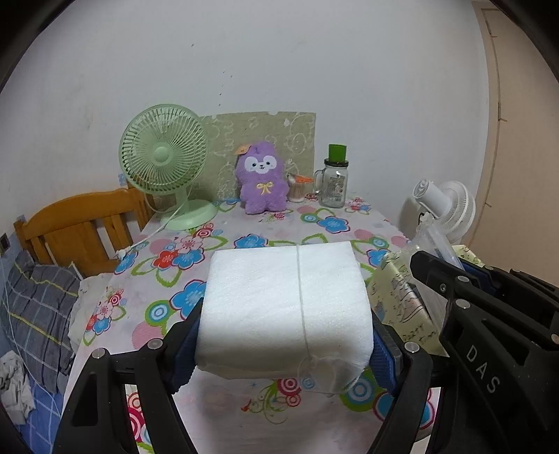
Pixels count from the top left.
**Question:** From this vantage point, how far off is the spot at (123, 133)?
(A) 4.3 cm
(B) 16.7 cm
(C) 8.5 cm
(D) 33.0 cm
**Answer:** (D)

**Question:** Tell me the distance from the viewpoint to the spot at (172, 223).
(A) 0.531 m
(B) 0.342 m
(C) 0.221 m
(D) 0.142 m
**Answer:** (A)

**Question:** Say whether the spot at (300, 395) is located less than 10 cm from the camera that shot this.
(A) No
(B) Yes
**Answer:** (A)

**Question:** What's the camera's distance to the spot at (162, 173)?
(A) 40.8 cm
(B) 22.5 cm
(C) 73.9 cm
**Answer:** (A)

